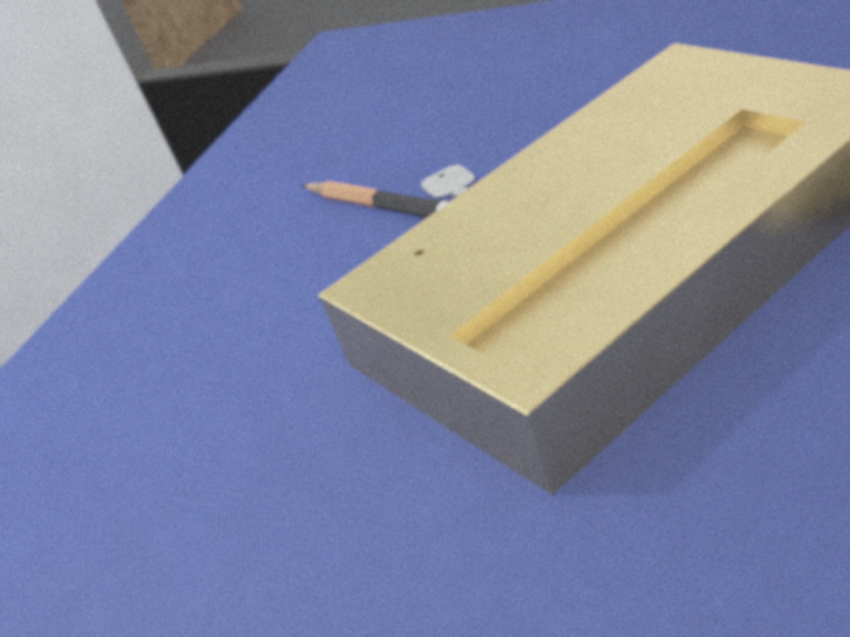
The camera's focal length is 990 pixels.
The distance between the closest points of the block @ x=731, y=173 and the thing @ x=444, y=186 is 4 cm.
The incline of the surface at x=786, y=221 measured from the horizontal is 90°.
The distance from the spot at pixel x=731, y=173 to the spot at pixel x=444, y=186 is 16 cm.
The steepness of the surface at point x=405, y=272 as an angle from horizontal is 0°.
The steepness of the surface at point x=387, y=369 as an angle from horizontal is 90°.
